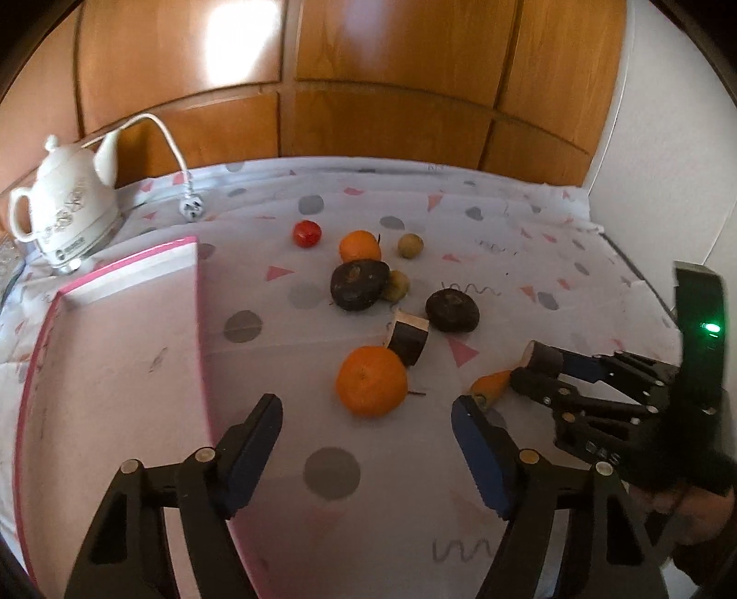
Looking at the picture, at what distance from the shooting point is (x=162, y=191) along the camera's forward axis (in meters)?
0.325

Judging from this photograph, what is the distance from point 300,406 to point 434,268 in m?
0.192

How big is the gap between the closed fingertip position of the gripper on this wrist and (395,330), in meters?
0.057

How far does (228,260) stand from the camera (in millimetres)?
242

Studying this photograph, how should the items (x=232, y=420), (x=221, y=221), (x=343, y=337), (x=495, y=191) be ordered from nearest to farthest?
(x=232, y=420) < (x=343, y=337) < (x=221, y=221) < (x=495, y=191)

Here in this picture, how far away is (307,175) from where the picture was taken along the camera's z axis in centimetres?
38.4

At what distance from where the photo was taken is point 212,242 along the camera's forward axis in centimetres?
25.7

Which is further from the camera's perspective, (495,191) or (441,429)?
(495,191)

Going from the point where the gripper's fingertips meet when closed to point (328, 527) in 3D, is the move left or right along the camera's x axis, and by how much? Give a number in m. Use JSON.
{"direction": "left", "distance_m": 0.019}

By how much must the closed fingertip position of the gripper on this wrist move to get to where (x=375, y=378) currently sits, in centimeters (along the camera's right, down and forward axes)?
(0.5, -0.4, 1.7)

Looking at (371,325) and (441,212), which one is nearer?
(371,325)

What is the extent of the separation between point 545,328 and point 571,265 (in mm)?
194

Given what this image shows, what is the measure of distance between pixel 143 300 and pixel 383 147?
1.410ft

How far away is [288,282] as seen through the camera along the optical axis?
23.3 cm

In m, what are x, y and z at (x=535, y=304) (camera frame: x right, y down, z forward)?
(0.179, -0.017, 0.261)

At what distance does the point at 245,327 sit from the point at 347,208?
7.85 inches

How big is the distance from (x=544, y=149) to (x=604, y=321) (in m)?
0.453

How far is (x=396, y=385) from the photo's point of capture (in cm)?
15.1

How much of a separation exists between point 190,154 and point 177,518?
48.2 cm

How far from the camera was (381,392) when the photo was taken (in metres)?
0.147

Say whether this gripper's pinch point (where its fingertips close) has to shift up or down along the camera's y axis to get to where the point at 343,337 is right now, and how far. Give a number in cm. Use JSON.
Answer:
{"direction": "up", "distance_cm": 2.2}

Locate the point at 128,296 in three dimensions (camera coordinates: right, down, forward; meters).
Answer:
(-0.225, -0.022, 0.197)

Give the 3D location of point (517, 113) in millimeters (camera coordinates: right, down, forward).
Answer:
(306, -418, 395)

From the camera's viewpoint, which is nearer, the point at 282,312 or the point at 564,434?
the point at 564,434

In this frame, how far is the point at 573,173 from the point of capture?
20.40 inches

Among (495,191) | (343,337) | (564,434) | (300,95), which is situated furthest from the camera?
(495,191)

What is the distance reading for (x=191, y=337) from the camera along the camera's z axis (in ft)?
0.591
